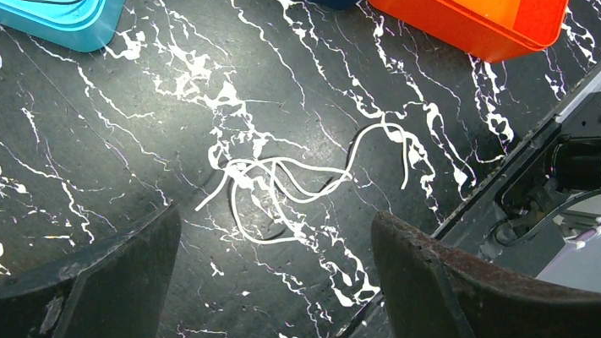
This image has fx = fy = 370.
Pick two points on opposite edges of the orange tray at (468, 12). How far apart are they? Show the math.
Real size ≈ 17.1 cm
Edge pixels: (385, 12), (565, 12)
Size in pixels = 565 - 385 = 180 px
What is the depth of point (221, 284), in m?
0.318
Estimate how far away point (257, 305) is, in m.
0.329
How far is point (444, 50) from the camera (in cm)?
37.5
